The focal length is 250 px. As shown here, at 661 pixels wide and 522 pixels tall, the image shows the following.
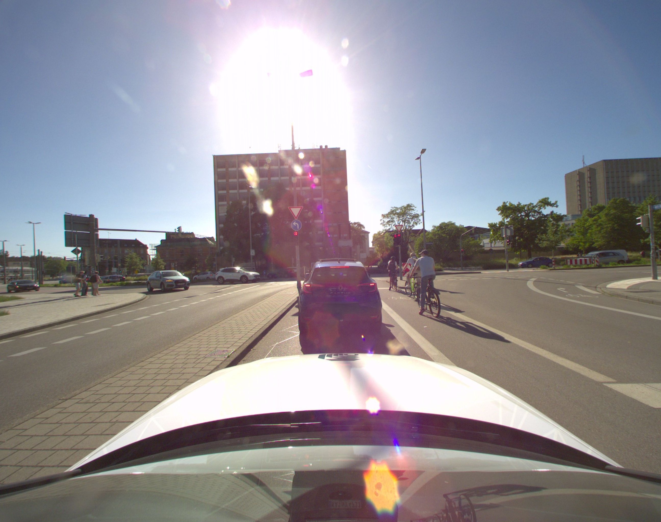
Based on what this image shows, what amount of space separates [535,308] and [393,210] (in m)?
61.2

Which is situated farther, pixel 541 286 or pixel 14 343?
pixel 541 286

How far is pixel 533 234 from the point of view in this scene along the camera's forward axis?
4182 centimetres

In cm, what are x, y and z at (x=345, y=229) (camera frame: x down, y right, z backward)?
(-946, 342, -7990)

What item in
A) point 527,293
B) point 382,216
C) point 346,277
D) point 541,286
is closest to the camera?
point 346,277

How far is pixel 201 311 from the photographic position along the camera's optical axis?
8374 millimetres

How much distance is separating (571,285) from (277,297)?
13.8 meters

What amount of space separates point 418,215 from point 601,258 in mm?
44783

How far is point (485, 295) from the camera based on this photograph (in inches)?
400

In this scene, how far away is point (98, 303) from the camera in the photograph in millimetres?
12675

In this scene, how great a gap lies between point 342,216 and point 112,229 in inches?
2516

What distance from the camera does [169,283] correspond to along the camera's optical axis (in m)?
18.4

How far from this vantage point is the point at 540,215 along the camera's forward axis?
4587cm

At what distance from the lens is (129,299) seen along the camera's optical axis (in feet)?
45.1

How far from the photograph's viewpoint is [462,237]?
133 ft

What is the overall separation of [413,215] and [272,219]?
37.3 metres

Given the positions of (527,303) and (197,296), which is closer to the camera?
(527,303)

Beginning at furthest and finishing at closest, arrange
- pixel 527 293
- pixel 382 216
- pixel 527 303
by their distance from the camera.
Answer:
pixel 382 216 → pixel 527 293 → pixel 527 303

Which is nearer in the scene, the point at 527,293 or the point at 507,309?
the point at 507,309

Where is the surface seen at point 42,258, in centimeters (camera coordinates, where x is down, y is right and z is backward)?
(-18, -6364, -5372)

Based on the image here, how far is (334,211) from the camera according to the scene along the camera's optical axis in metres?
80.0

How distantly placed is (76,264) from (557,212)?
268ft

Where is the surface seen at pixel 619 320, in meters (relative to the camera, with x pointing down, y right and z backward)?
(1.42, 6.74, -5.86)
